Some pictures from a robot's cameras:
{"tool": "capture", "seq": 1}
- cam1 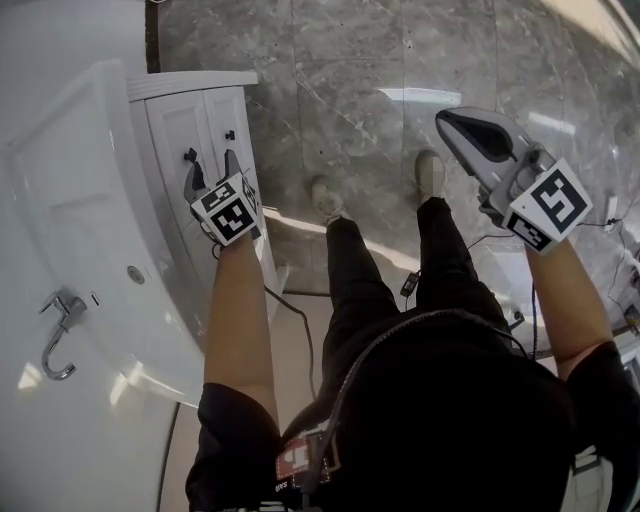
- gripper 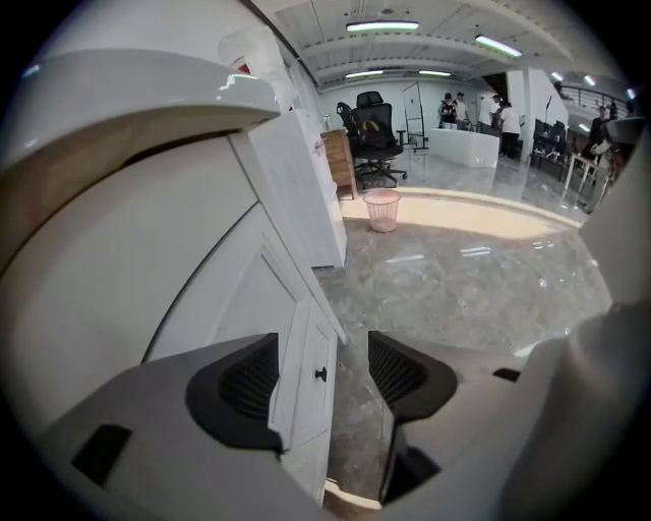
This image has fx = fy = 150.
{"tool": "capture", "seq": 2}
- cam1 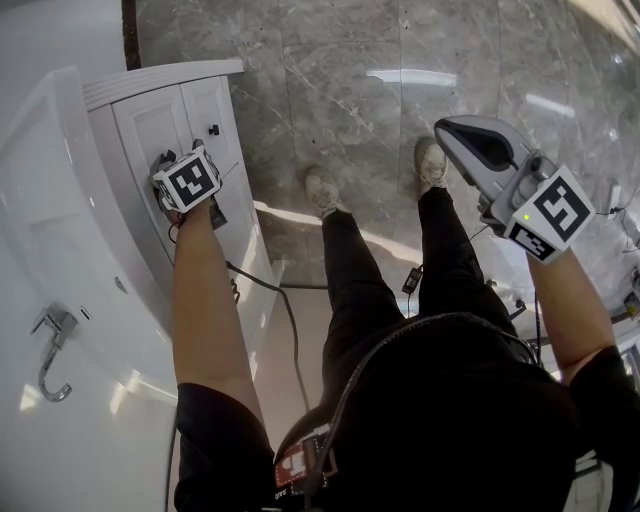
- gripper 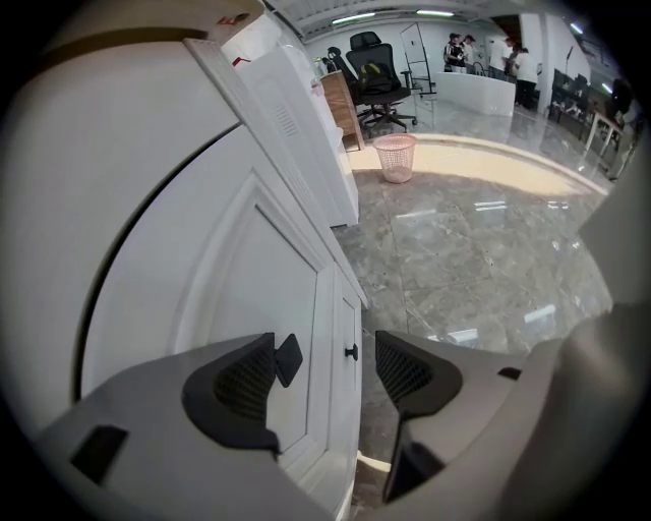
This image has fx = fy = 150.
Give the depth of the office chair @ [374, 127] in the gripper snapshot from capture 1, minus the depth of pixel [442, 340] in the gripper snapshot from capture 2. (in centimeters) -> 106.8
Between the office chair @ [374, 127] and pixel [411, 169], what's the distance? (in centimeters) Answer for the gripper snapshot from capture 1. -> 97.3
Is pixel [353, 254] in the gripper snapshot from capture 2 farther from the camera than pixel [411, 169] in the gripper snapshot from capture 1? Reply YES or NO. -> NO
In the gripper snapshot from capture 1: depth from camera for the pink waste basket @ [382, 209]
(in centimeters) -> 98.0
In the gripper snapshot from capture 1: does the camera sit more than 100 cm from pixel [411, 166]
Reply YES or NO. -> YES
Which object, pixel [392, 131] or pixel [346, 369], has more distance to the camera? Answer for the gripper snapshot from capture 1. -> pixel [392, 131]
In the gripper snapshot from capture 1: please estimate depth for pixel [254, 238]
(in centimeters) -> 18.4
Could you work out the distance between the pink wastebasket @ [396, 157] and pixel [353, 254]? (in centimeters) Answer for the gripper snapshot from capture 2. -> 64.2
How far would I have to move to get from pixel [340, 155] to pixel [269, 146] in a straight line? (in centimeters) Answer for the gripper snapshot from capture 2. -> 65.5
